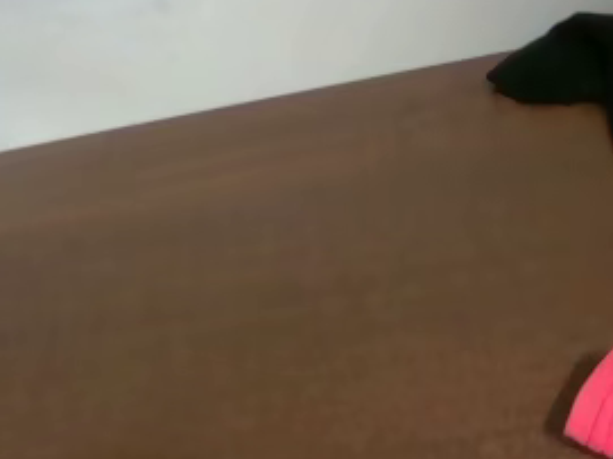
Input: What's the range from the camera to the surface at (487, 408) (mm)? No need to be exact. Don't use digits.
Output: three hundred eleven millimetres
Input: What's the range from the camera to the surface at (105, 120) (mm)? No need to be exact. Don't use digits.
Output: six hundred twenty-six millimetres
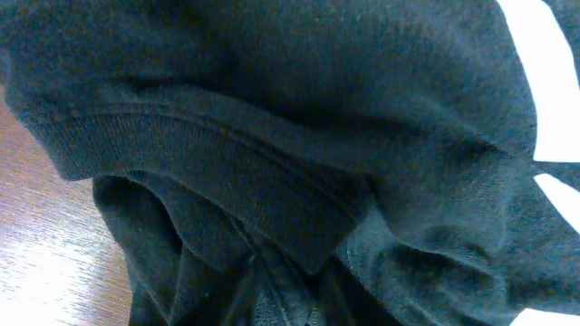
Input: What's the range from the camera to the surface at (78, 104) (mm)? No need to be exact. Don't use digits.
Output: ninety millimetres
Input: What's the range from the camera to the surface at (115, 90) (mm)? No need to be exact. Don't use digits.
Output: ninety-one millimetres
